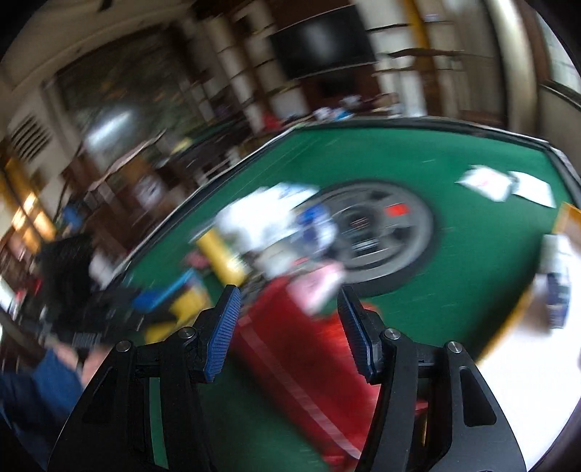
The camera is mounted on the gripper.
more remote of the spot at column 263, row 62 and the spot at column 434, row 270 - the spot at column 263, row 62
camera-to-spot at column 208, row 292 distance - 11.6 inches
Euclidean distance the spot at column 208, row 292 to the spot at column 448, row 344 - 11.5 inches
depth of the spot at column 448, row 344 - 2.4 inches
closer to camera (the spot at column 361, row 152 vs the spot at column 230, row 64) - the spot at column 361, row 152
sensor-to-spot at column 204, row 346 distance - 2.8 inches
